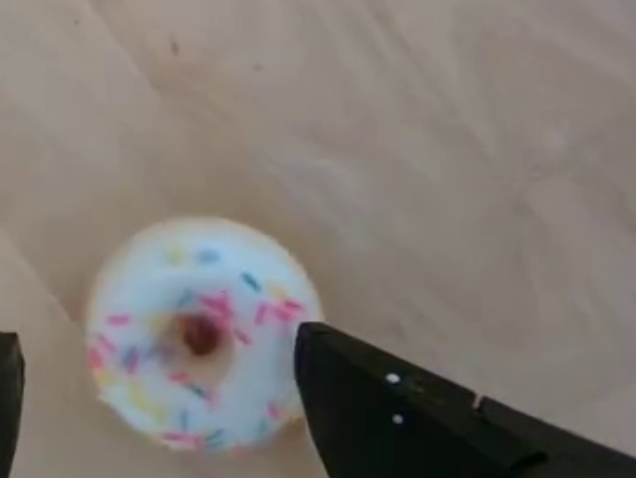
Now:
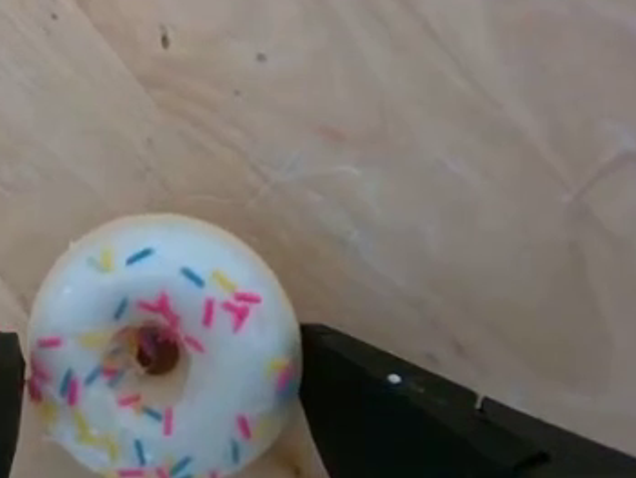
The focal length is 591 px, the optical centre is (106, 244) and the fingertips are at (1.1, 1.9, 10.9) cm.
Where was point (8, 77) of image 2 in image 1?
[33, 78]
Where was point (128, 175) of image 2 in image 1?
[140, 166]
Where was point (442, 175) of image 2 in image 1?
[409, 172]
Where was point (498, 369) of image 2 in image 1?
[450, 335]
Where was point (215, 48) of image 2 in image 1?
[218, 57]
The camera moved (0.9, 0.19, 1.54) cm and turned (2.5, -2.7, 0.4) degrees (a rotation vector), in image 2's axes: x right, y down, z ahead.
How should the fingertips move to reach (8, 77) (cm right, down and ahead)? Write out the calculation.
In image 1: (33, 78)
Lens distortion: small
Without the rotation = (33, 78) rotated by (-2.5, 2.7, -0.4) degrees = (61, 107)
Shift in x = 61 - 8 = 53 px
Pixels from centre = 61 - 106 = -45 px
Depth = (focal length · move right - pixels from centre · move ahead) / shift = (591 · 0.9 - (-45) · 1.54) / 53 = (531.9 - (-69.3)) / 53 = 601.2 / 53 = 11.3 cm
Right of the camera = (x - centre x) · depth / focal length = (8 - 106) · 11.3 / 591 = -1.9 cm
Down from the camera = (y - centre y) · depth / focal length = (77 - 244) · 11.3 / 591 = -3.2 cm
Offset = (right, down, depth) - fingertips = (-1.9, -3.2, 11.3) - (1.1, 1.9, 10.9) = (-3.0, -5.1, 0.4) cm
Would closing now pinch that exact spot? no
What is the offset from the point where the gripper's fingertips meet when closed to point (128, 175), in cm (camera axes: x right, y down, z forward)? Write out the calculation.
In image 1: (140, 166)
Lens distortion: small
Without the rotation = (140, 166) rotated by (-2.5, 2.7, -0.4) degrees = (167, 192)
Shift in x = 167 - 128 = 39 px
Pixels from centre = 167 - 106 = 61 px
Depth = (focal length · move right - pixels from centre · move ahead) / shift = (591 · 0.9 - 61 · 1.54) / 39 = (531.9 - 93.94) / 39 = 437.96 / 39 = 11.2 cm
Right of the camera = (x - centre x) · depth / focal length = (128 - 106) · 11.2 / 591 = 0.4 cm
Down from the camera = (y - centre y) · depth / focal length = (175 - 244) · 11.2 / 591 = -1.3 cm
Offset = (right, down, depth) - fingertips = (0.4, -1.3, 11.2) - (1.1, 1.9, 10.9) = (-0.7, -3.2, 0.3) cm
Would closing now pinch that exact spot? no
